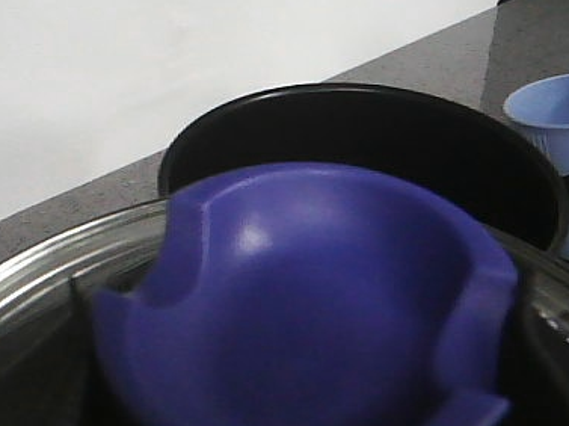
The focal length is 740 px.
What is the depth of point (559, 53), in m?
0.767
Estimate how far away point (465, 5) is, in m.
0.811
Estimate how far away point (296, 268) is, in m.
0.116
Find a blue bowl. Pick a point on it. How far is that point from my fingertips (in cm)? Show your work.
Where the fingertips would meet: pixel (307, 334), depth: about 11.6 cm
Blue bowl: pixel (304, 342), depth: about 10.9 cm
Forward = object depth - fingertip depth = 10.9 - 11.6 = -0.7 cm
Right of the fingertips: about 0.0 cm
Down from the fingertips: about -0.1 cm
Distance = sqrt(forward^2 + right^2 + down^2) = sqrt((-0.7)^2 + 0.0^2 + (-0.1)^2) = 0.7 cm
